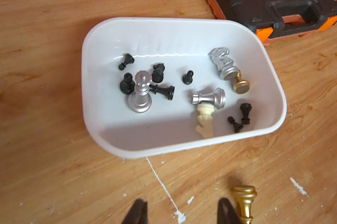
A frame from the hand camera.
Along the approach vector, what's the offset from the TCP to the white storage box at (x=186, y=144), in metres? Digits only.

0.109

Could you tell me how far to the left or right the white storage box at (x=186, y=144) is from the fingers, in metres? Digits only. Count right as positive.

+0.006

